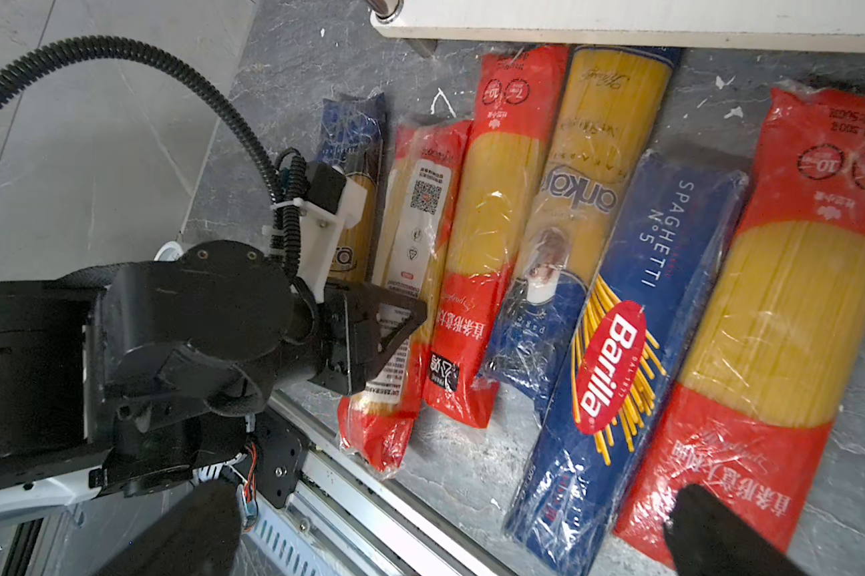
(1) To find the Barilla pack at (638, 331) in a copy of this photo rotated 180 degrees, should you look on the right or left?
Solution: Left.
(2) To close the sideways distance to the Barilla pack at (638, 331), should the arm shift right or left as seen by the wrist camera?
Solution: Right.
